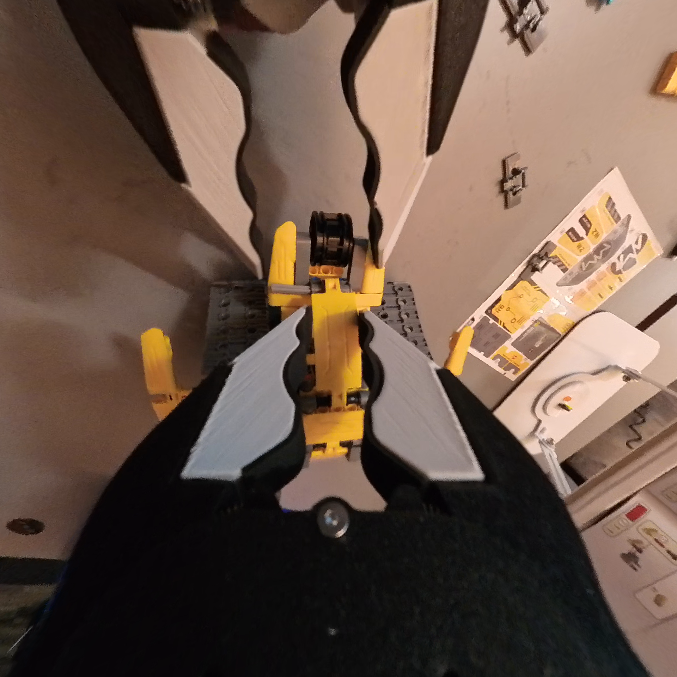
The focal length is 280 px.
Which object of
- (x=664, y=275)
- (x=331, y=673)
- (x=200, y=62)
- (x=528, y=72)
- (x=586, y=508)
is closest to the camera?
(x=331, y=673)

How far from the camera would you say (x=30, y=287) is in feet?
0.67

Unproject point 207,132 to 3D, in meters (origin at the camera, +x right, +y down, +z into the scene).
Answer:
(-0.042, -0.066, 0.091)

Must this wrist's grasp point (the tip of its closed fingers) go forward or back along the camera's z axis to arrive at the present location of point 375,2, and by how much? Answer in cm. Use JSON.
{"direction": "back", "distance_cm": 7.5}

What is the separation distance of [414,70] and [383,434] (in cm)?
10.6

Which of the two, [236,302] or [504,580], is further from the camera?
[236,302]

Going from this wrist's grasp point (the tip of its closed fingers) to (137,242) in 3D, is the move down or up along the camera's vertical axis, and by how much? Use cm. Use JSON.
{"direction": "up", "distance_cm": 5.3}

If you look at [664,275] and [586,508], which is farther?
[664,275]

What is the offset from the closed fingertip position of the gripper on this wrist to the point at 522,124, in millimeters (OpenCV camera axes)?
(133, -141, 54)

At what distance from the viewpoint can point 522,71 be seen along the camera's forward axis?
18.9 centimetres

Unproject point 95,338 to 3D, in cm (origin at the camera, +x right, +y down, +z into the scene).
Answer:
(-19.8, 0.0, 23.1)

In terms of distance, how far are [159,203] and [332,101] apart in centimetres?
13.1

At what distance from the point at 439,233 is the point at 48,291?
303 mm

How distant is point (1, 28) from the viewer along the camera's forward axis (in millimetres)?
141

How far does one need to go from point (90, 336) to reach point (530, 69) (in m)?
0.38

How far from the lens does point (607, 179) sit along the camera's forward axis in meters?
0.24

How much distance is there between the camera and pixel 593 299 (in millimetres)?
308

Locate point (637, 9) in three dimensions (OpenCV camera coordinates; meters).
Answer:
(0.192, -0.211, 0.183)

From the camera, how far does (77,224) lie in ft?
0.62

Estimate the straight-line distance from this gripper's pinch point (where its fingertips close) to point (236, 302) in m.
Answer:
0.08

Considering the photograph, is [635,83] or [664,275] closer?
[635,83]

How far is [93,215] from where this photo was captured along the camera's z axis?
188 mm

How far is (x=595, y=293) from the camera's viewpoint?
0.30 m

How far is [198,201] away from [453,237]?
8.09 inches

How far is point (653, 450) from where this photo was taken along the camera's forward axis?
231mm

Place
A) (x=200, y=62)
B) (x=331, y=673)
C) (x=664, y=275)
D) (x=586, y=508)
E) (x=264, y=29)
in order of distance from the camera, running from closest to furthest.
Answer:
(x=331, y=673), (x=200, y=62), (x=264, y=29), (x=586, y=508), (x=664, y=275)
